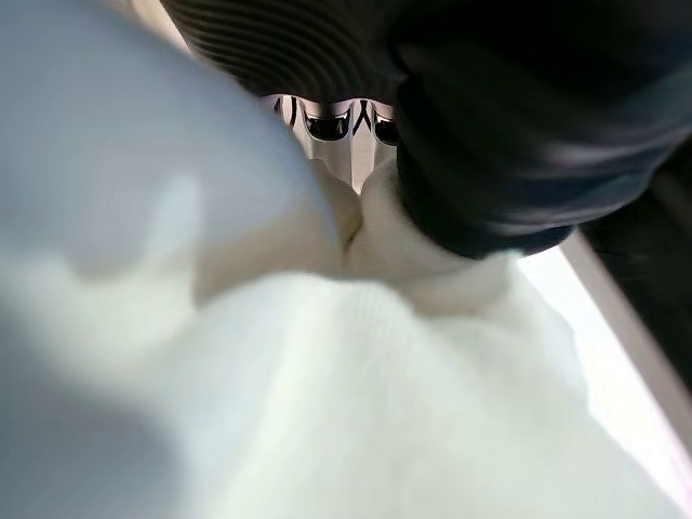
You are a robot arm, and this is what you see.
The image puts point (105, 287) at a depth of 8 cm.
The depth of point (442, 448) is 7 cm.
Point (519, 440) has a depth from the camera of 6 cm.
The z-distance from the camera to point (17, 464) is 6 cm.
